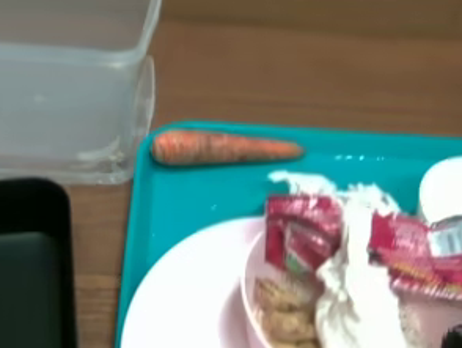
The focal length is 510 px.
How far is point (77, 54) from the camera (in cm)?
31.5
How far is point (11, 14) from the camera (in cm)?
47.3
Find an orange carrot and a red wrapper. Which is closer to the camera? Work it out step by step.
Orange carrot: at (181, 147), depth ≈ 38.0 cm
Red wrapper: at (453, 262), depth ≈ 26.8 cm
Comparison: 26.8 < 38.0
Answer: red wrapper
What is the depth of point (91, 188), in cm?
37.4
